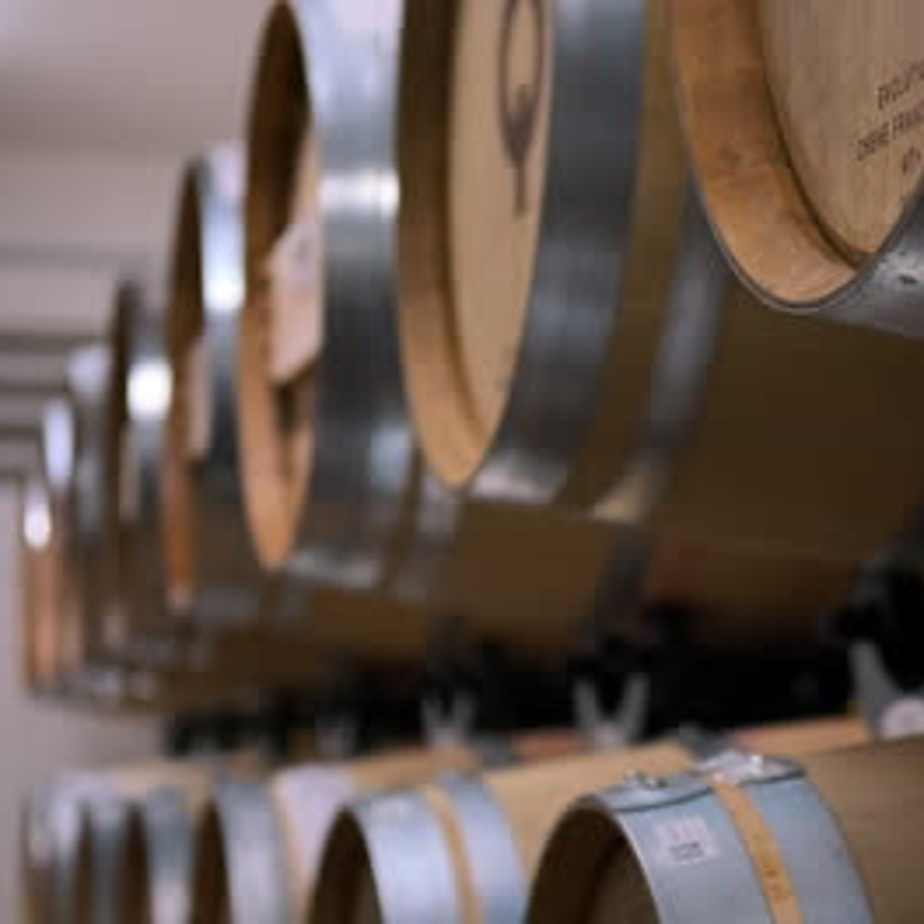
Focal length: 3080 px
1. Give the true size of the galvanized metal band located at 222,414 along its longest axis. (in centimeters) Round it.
About 56 centimeters, I think.
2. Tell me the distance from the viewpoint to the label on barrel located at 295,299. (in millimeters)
Looks like 3259 millimeters.
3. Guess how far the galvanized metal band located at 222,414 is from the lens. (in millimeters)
Roughly 3454 millimeters.
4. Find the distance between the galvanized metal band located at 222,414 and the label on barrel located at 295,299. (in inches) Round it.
approx 10 inches
